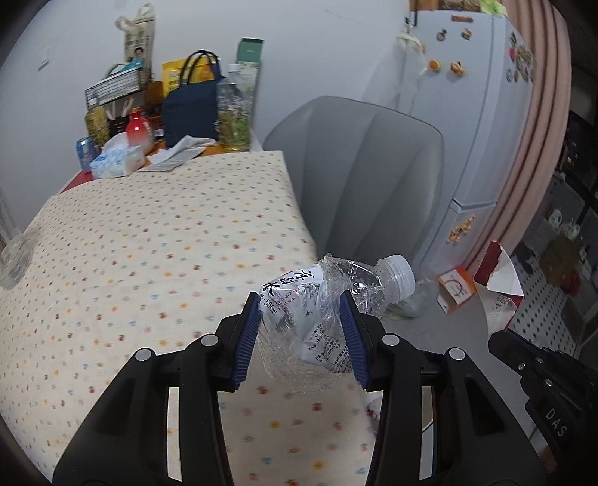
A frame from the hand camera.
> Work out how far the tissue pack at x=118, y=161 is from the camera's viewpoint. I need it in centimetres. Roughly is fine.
Roughly 39 cm
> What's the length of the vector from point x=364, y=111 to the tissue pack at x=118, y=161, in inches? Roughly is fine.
Roughly 24 in
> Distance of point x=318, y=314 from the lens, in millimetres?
Roughly 121 mm
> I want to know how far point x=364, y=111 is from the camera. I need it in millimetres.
Roughly 496 mm
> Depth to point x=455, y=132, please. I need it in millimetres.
Roughly 691 mm
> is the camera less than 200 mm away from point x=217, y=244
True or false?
False
